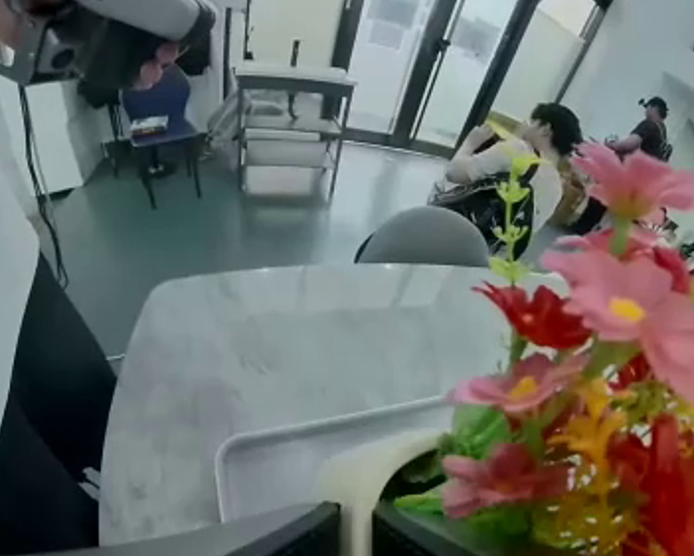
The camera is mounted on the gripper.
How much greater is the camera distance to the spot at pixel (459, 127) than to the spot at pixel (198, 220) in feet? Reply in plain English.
Along the optical axis, the spot at pixel (459, 127) is offset behind the spot at pixel (198, 220) by 4.3 ft.
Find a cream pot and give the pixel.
(356, 511)
